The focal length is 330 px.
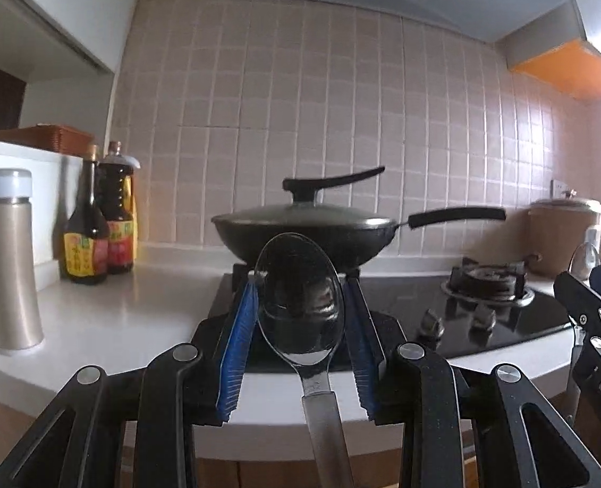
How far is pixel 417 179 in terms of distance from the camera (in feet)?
2.81

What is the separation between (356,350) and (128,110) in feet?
2.87

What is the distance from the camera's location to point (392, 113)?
818 millimetres

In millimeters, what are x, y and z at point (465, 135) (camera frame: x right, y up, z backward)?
(499, 317, -856)

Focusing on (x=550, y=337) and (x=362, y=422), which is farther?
(x=550, y=337)

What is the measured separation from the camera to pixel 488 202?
2.946ft

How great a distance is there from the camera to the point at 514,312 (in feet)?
1.65

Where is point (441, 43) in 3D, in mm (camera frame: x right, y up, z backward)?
(443, 607, -802)

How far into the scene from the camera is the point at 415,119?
0.83m

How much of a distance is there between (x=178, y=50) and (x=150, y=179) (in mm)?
358

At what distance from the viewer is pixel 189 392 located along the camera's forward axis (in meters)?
0.07

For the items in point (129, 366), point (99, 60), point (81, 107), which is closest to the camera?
point (129, 366)

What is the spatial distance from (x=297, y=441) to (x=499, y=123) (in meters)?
1.05

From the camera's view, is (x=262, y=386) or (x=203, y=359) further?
(x=262, y=386)

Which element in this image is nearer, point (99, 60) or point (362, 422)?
point (362, 422)

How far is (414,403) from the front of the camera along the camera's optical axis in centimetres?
6.7

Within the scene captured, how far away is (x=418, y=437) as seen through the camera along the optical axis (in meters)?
0.06

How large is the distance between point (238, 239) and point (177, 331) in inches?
6.22

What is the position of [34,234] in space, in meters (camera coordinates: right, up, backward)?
(-0.480, 0.002, -0.448)

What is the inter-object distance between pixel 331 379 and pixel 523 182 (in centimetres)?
98.4

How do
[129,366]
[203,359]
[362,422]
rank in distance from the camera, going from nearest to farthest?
[203,359] → [362,422] → [129,366]

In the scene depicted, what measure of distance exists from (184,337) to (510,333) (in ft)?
1.55

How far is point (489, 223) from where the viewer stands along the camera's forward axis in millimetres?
908
